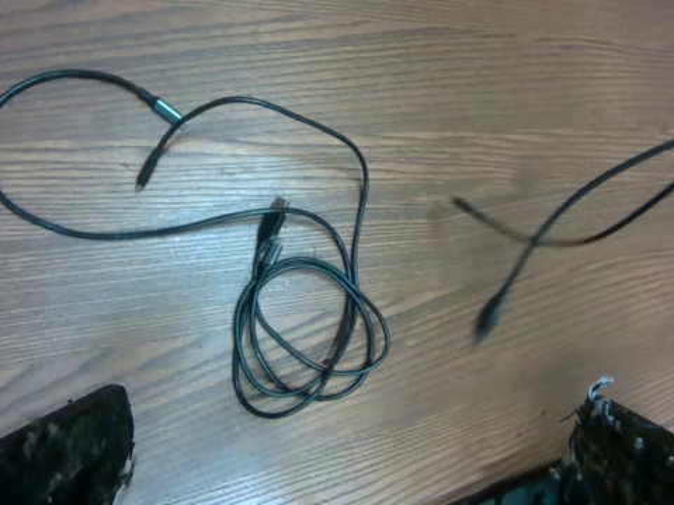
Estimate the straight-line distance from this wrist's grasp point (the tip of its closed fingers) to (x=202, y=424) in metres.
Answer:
0.315

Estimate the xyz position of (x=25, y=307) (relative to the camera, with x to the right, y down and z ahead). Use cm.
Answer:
(-22.5, 4.0, 34.1)

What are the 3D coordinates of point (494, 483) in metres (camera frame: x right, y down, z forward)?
(0.161, 0.235, 0.454)

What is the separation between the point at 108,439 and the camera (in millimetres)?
89

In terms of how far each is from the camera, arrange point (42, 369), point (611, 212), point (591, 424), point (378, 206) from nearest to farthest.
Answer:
point (591, 424)
point (42, 369)
point (378, 206)
point (611, 212)

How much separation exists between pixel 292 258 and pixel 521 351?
0.885 feet

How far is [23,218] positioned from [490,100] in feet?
1.508

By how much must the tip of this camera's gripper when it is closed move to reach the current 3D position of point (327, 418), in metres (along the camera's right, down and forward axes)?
(-0.012, 0.114, 0.310)

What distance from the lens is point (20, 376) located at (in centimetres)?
33.5

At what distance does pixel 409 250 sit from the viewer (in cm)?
45.0

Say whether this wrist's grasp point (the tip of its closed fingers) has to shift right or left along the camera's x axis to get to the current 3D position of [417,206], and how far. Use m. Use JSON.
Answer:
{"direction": "right", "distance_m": 0.078}

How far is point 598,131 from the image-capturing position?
561 millimetres

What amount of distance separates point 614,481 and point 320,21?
0.458 meters

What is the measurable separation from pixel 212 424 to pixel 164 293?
112 millimetres

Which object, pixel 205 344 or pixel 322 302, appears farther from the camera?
pixel 322 302

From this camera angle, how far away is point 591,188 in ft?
1.789

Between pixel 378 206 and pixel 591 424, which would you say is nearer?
pixel 591 424

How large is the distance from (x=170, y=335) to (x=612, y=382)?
1.617 feet

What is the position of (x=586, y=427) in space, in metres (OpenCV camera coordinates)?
(0.051, 0.036, 0.090)

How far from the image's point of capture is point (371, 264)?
0.435m

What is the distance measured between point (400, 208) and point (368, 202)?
3.5 centimetres

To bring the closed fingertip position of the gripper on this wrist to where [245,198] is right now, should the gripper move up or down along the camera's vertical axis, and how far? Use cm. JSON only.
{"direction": "up", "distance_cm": 8.1}

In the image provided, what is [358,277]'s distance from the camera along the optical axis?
0.429 m

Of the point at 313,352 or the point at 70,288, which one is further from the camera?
the point at 313,352

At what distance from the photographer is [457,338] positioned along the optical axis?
0.457 metres

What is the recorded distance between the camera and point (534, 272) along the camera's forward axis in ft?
1.642

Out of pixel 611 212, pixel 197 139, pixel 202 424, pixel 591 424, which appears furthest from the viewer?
pixel 611 212
